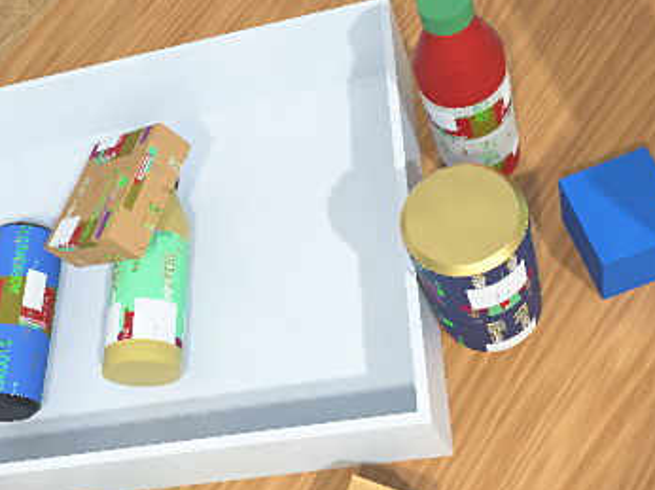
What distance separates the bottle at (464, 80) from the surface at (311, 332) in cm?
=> 19
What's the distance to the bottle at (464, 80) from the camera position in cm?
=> 45
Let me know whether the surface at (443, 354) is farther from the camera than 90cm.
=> Nope
